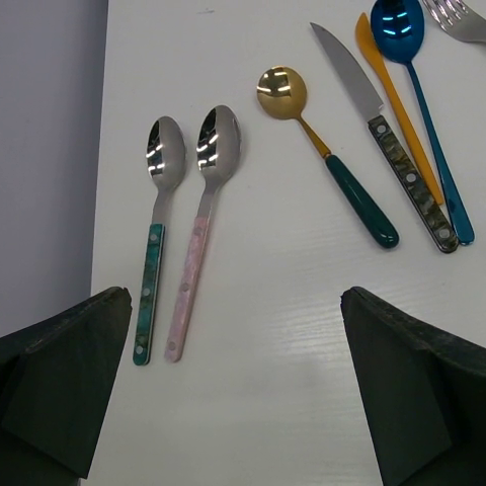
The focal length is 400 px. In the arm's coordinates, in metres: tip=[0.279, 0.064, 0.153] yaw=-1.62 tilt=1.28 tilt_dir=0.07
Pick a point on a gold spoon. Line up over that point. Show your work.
Gold spoon: pixel (280, 86)
Going straight down, the gripper lands at: (316, 340)
Offset right in the picture: about -0.009 m
Offset up in the picture: about 0.202 m
Picture right, in the arm's axes = (cos(yaw), sin(yaw)) = (cos(-1.62), sin(-1.62)) = (-0.049, -0.999)
Picture up, in the arm's axes = (-sin(yaw), cos(yaw)) = (0.999, -0.049)
Move = offset right * picture right + offset up * picture up = -0.009 * (-0.049, -0.999) + 0.202 * (0.999, -0.049) = (0.202, -0.001) m
Goal = tip + move = (0.279, 0.064) + (0.202, -0.001) = (0.481, 0.063) m
Distance to move = sqrt(0.202^2 + (-0.001)^2) = 0.202 m
Lined up before moving (within 0.02 m)? 0.202 >= 0.02, so no
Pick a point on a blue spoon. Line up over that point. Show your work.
Blue spoon: pixel (395, 19)
Going straight down, the gripper lands at: (316, 340)
Offset right in the picture: about 0.085 m
Offset up in the picture: about 0.235 m
Picture right, in the arm's axes = (cos(yaw), sin(yaw)) = (cos(-1.62), sin(-1.62)) = (-0.049, -0.999)
Picture up, in the arm's axes = (-sin(yaw), cos(yaw)) = (0.999, -0.049)
Move = offset right * picture right + offset up * picture up = 0.085 * (-0.049, -0.999) + 0.235 * (0.999, -0.049) = (0.231, -0.096) m
Goal = tip + move = (0.279, 0.064) + (0.231, -0.096) = (0.510, -0.032) m
Distance to move = sqrt(0.231^2 + (-0.096)^2) = 0.250 m
Lined up before moving (within 0.02 m)? 0.250 >= 0.02, so no
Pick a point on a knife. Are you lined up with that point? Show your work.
Knife: pixel (361, 91)
Going straight down, the gripper lands at: (316, 340)
Offset right in the picture: about 0.053 m
Offset up in the picture: about 0.193 m
Picture right, in the arm's axes = (cos(yaw), sin(yaw)) = (cos(-1.62), sin(-1.62)) = (-0.049, -0.999)
Picture up, in the arm's axes = (-sin(yaw), cos(yaw)) = (0.999, -0.049)
Move = offset right * picture right + offset up * picture up = 0.053 * (-0.049, -0.999) + 0.193 * (0.999, -0.049) = (0.190, -0.062) m
Goal = tip + move = (0.279, 0.064) + (0.190, -0.062) = (0.469, 0.002) m
Distance to move = sqrt(0.190^2 + (-0.062)^2) = 0.200 m
Lined up (within 0.02 m)? 0.200 >= 0.02, so no
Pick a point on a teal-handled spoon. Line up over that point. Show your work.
Teal-handled spoon: pixel (166, 146)
Going straight down, the gripper lands at: (316, 340)
Offset right in the picture: about -0.111 m
Offset up in the picture: about 0.166 m
Picture right, in the arm's axes = (cos(yaw), sin(yaw)) = (cos(-1.62), sin(-1.62)) = (-0.049, -0.999)
Picture up, in the arm's axes = (-sin(yaw), cos(yaw)) = (0.999, -0.049)
Move = offset right * picture right + offset up * picture up = -0.111 * (-0.049, -0.999) + 0.166 * (0.999, -0.049) = (0.171, 0.103) m
Goal = tip + move = (0.279, 0.064) + (0.171, 0.103) = (0.450, 0.167) m
Distance to move = sqrt(0.171^2 + 0.103^2) = 0.200 m
Lined up before moving (within 0.02 m)? 0.200 >= 0.02, so no
